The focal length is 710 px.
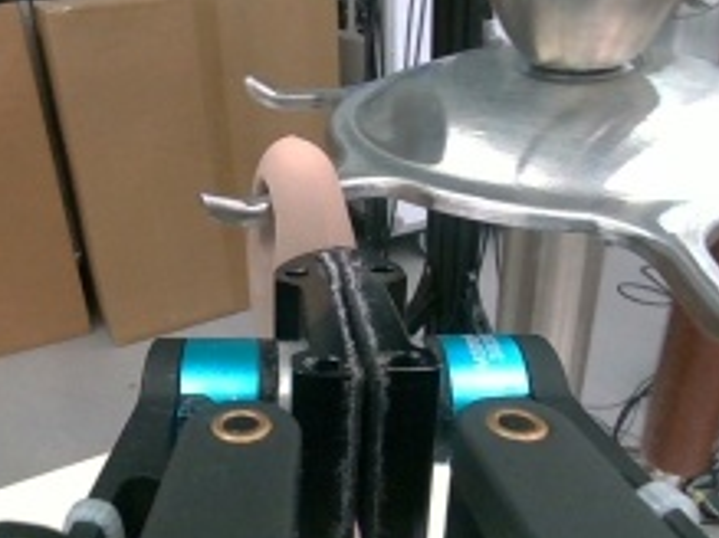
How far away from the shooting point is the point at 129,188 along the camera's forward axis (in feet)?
5.800

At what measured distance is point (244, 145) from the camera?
1.874 meters

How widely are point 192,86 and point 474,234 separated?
0.794 m

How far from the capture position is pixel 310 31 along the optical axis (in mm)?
1871

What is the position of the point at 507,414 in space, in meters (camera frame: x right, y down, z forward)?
(0.015, 0.015, 0.075)

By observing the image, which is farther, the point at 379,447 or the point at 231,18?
the point at 231,18

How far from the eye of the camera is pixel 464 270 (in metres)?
1.506

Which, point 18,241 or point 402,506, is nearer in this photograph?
point 402,506

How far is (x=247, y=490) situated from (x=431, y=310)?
4.905 feet

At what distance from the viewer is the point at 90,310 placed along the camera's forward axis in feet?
6.500

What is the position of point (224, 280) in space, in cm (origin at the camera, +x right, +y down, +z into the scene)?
(-38.7, 3.3, 200.5)

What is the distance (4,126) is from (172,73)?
426 millimetres

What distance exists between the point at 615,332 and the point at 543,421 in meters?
2.005

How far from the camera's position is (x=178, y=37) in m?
1.690

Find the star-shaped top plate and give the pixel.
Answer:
(615,165)

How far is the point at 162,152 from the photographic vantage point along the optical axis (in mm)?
1773

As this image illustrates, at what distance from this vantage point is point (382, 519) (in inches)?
3.37
